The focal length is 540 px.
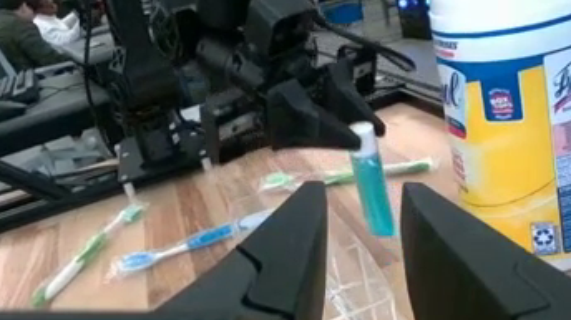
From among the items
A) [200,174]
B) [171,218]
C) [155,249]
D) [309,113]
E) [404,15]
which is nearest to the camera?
[309,113]

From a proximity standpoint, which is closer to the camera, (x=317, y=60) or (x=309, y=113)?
(x=309, y=113)

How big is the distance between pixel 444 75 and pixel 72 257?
441 millimetres

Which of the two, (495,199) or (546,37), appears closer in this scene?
(546,37)

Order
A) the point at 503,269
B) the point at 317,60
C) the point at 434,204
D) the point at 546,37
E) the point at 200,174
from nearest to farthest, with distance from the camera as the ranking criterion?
the point at 503,269
the point at 434,204
the point at 546,37
the point at 317,60
the point at 200,174

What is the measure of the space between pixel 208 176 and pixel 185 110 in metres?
0.14

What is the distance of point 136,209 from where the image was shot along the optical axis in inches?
26.14

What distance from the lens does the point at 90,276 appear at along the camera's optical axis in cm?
55.1

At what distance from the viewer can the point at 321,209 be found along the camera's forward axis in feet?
0.30

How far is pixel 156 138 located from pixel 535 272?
70.7 centimetres

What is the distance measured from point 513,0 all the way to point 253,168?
1.488 feet

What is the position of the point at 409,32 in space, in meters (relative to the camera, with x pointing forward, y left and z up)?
(5.452, -1.286, 1.330)

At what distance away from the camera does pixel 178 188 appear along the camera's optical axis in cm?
71.5

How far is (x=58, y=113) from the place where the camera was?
1.08 meters

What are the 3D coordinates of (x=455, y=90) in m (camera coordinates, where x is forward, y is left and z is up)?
(0.363, -0.117, 0.048)

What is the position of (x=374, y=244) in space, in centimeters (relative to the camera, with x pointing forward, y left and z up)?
(47.5, -7.8, -7.3)

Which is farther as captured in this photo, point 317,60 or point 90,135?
point 90,135

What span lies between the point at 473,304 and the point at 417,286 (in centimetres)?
2.4

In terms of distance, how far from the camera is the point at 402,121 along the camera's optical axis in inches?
29.10

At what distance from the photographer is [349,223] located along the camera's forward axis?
0.52 m

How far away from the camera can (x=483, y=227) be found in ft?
0.27

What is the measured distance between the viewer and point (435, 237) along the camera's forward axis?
0.270ft

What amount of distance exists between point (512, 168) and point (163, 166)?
1.656 ft
